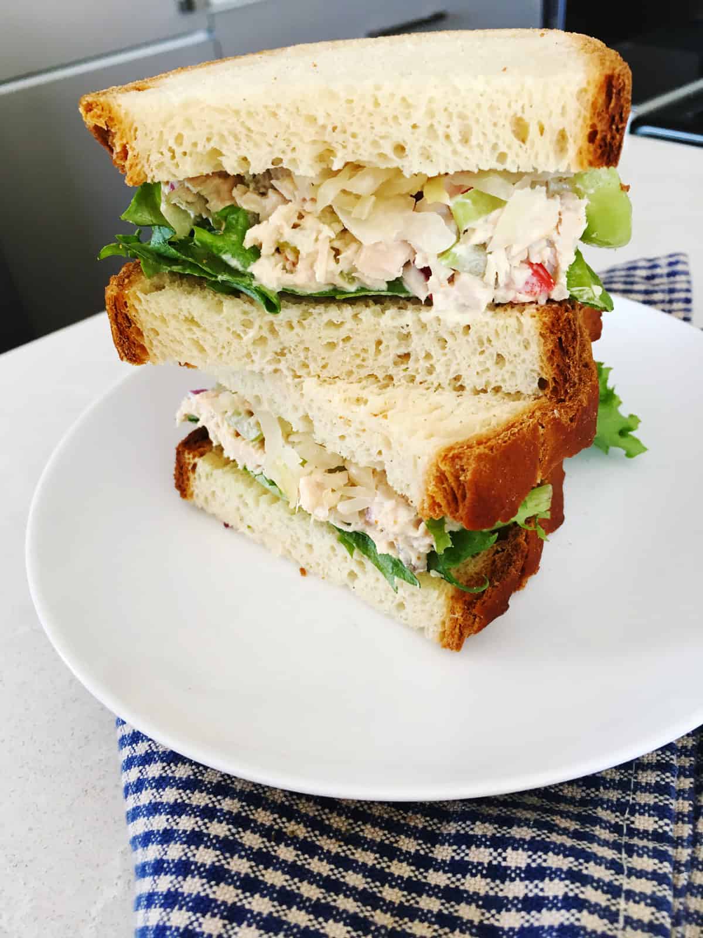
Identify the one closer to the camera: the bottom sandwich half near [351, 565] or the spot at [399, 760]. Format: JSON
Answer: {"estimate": "spot at [399, 760]"}
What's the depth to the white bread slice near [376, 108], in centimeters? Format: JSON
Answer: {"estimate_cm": 27.4}
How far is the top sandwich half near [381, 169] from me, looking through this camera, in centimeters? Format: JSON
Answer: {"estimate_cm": 28.4}
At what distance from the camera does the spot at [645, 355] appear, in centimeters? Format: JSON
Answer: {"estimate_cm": 36.5}
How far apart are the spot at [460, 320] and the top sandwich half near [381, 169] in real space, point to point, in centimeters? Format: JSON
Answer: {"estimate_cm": 3.8}
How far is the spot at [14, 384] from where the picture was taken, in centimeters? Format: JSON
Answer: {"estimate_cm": 40.2}
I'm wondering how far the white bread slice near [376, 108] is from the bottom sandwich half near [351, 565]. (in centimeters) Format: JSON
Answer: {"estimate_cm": 10.4}
